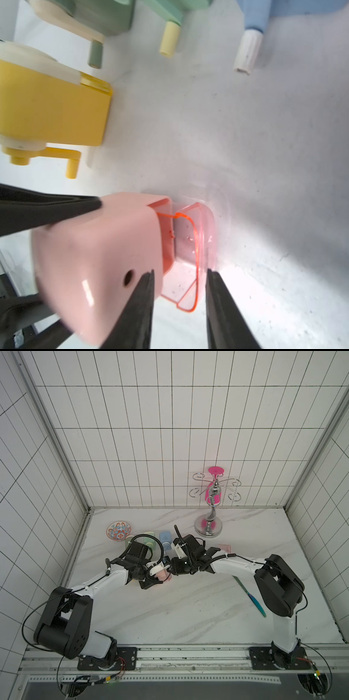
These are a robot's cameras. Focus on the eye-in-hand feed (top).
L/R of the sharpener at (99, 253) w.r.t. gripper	Left
